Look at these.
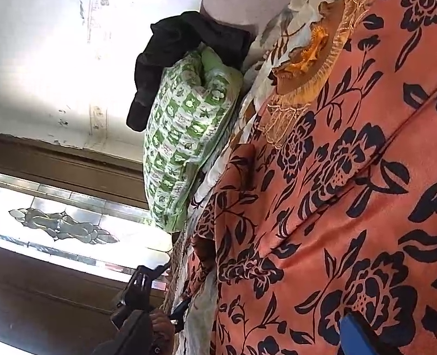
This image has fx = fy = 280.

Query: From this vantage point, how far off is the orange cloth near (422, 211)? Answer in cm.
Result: ~11.2cm
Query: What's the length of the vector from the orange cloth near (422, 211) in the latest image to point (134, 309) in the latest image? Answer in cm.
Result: ~48.0cm
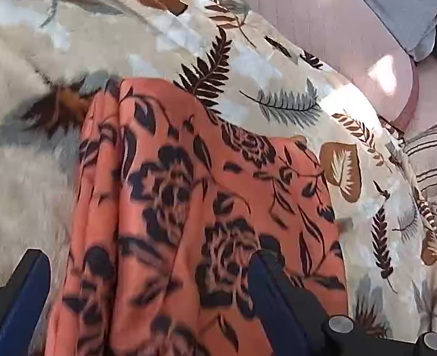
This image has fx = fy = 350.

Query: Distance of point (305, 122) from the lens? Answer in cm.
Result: ~53.4cm
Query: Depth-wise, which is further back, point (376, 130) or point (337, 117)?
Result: point (376, 130)
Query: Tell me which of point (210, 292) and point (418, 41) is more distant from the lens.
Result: point (418, 41)
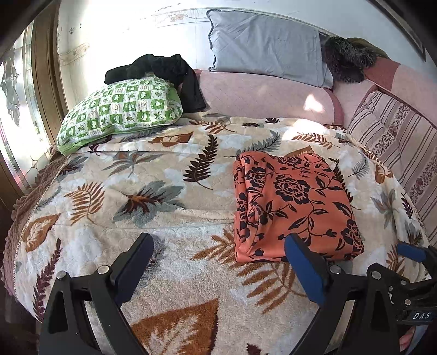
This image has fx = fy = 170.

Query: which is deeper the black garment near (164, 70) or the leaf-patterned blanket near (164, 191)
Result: the black garment
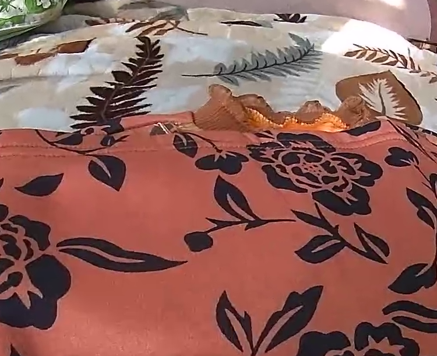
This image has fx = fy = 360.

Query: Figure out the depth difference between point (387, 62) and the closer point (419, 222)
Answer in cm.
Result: ~35.1cm
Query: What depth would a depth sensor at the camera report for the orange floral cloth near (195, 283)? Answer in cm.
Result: ~12.6cm
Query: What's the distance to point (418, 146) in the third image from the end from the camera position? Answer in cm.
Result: ~86.0cm
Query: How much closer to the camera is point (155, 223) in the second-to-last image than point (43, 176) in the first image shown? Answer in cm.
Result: 96.1cm
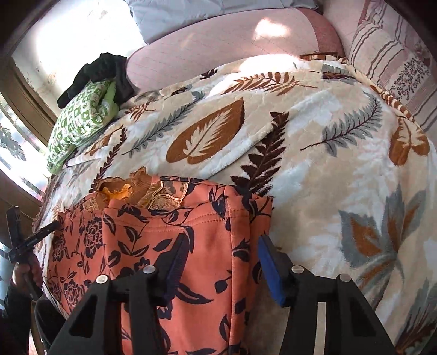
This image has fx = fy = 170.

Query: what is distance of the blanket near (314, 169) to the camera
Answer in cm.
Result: ~18.3cm
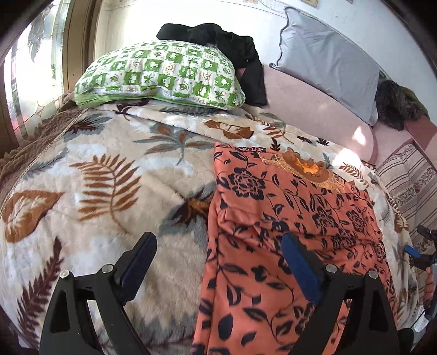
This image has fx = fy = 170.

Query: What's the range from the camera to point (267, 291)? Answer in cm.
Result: ~16.4cm
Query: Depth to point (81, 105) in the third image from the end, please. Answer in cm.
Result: ~29.1cm
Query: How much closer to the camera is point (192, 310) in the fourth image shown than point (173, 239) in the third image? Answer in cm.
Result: 14.5cm
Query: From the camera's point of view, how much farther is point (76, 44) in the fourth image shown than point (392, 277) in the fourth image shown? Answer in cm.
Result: ~24.7cm
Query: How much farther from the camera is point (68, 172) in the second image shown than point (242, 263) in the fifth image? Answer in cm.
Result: 8.0cm
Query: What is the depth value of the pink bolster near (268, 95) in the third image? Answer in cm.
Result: ~59.0cm
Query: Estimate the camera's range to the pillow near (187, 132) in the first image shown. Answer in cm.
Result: ~62.7cm
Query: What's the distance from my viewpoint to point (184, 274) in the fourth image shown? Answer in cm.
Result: ~12.9cm
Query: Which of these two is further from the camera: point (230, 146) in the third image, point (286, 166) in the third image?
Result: point (230, 146) in the third image
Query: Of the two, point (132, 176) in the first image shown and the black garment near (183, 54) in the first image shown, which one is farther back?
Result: point (132, 176) in the first image shown
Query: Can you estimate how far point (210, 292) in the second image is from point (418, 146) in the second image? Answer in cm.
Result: ~89.0cm
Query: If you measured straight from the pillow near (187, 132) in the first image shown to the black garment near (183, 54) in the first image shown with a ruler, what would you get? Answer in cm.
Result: ~23.3cm
